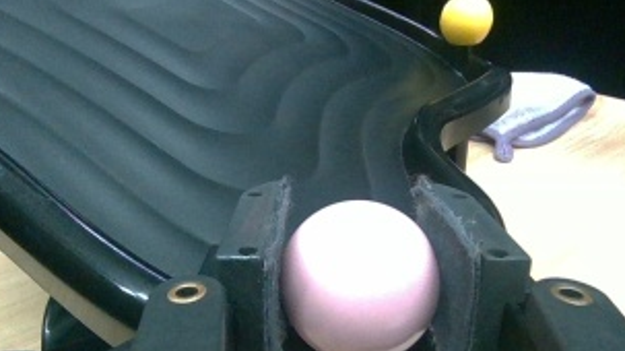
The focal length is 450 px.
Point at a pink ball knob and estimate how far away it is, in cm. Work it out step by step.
Pixel: (362, 269)
Edge pixels: (283, 281), (438, 281)
Span in the image = 438 - 283 = 155 px
Actual span ≈ 3.1 cm
Distance = focal length * actual span / span in the image = 450 * 3.1 / 155 = 9.0 cm
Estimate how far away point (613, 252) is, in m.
0.28
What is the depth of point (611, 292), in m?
0.25
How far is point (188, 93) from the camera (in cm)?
20.5
